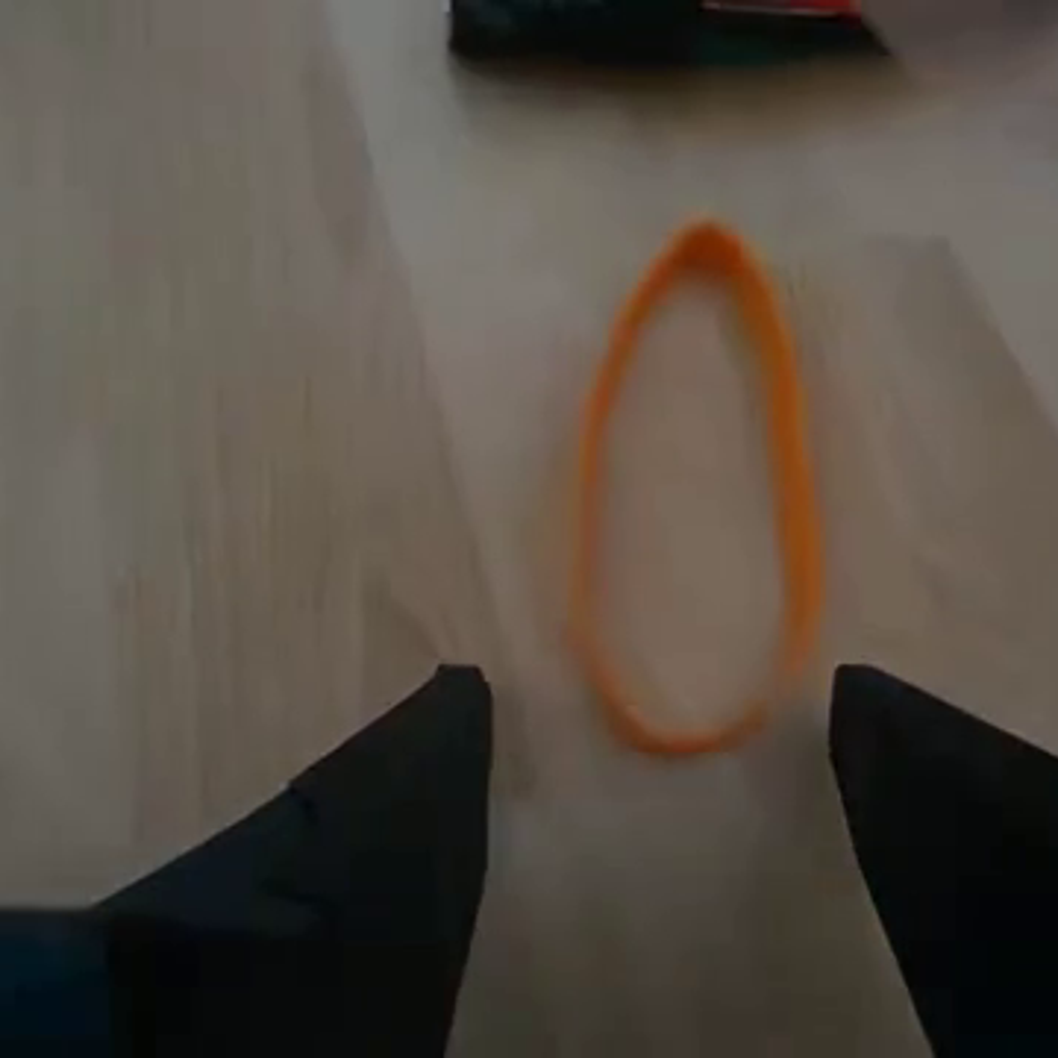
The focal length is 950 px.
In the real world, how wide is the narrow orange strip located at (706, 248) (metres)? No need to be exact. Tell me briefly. Something like 0.03 m.
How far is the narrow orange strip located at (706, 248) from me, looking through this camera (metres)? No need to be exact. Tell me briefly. I'd estimate 0.14 m.
